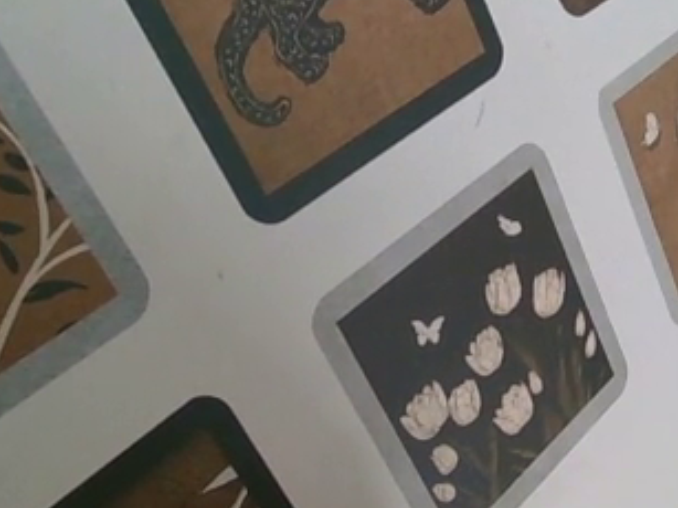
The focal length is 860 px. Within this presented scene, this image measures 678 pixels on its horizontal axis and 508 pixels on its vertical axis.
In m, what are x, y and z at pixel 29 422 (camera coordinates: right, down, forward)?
(-0.026, 0.014, 0.075)

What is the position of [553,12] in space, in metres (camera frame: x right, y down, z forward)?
(0.027, -0.030, 0.105)

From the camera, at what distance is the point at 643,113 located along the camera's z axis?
115 mm

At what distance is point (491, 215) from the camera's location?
101mm

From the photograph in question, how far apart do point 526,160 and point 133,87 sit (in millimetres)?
48

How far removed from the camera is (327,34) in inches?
3.49

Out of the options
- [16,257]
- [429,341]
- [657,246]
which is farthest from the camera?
[657,246]

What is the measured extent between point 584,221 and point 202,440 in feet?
0.186

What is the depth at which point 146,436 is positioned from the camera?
8.0cm

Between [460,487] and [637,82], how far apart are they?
0.192 feet

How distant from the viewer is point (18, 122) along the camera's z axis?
0.073m

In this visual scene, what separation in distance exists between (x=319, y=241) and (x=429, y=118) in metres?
0.020

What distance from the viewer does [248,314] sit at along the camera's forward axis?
0.085 m

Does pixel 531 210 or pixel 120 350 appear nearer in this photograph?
pixel 120 350

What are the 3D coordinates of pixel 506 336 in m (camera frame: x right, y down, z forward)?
(0.020, 0.010, 0.103)

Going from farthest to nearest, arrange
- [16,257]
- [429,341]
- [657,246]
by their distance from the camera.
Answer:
[657,246]
[429,341]
[16,257]

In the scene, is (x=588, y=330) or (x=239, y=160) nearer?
(x=239, y=160)

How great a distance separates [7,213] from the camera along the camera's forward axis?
7.3 cm

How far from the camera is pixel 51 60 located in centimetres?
7.5

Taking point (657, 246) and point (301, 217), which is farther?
point (657, 246)

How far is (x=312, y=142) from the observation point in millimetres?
88

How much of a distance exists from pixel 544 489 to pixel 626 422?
0.017 metres

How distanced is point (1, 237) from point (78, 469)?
21 mm
